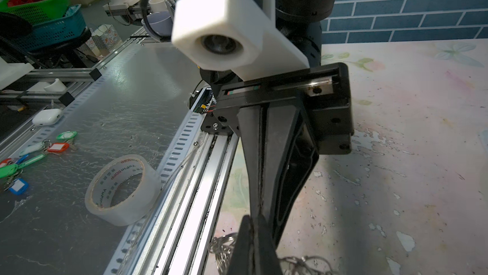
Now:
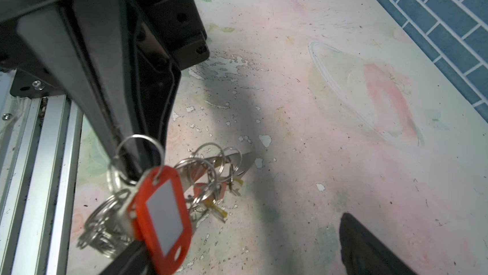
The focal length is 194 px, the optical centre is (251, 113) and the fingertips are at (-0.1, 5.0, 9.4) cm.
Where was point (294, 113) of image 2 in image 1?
[454, 220]
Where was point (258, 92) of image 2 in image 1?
[398, 176]
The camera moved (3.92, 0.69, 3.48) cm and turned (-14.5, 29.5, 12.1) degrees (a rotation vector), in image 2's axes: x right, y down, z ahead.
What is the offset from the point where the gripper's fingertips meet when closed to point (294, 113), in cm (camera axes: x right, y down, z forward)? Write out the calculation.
Same point in image 1: (454, 220)
Lens distortion: small
Corrected for the turn = (454, 220) rotated by (14.5, -29.5, -12.1) degrees = (311, 121)
Shift in x = 311 - 294 = 17 px
Pixels from centre = 311 - 251 = 60 px
Depth = (focal length · move right - pixels from centre · move ahead) / shift = (194 · 3.92 - 60 · 3.48) / 17 = (760.48 - 208.8) / 17 = 551.68 / 17 = 32.5 cm
Right of the camera = (x - centre x) · depth / focal length = (294 - 251) · 32.5 / 194 = 7.2 cm
Down from the camera = (y - centre y) · depth / focal length = (113 - 113) · 32.5 / 194 = 0.0 cm
From the fingertips = (right, down, depth) - fingertips = (7.2, 0.0, 32.5) - (-0.1, 5.0, 9.4) = (7.3, -5.0, 23.1) cm
Between the fingers? no
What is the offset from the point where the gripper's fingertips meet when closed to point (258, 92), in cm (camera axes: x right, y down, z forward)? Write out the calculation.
Same point in image 1: (398, 176)
Lens distortion: small
Corrected for the turn = (398, 176) rotated by (14.5, -29.5, -12.1) degrees = (278, 102)
Shift in x = 278 - 258 = 20 px
Pixels from centre = 278 - 251 = 27 px
Depth = (focal length · move right - pixels from centre · move ahead) / shift = (194 · 3.92 - 27 · 3.48) / 20 = (760.48 - 93.96) / 20 = 666.52 / 20 = 33.3 cm
Right of the camera = (x - centre x) · depth / focal length = (258 - 251) · 33.3 / 194 = 1.2 cm
Down from the camera = (y - centre y) · depth / focal length = (92 - 113) · 33.3 / 194 = -3.6 cm
From the fingertips = (right, down, depth) - fingertips = (1.2, -3.6, 33.3) - (-0.1, 5.0, 9.4) = (1.3, -8.6, 23.9) cm
Between the fingers? no
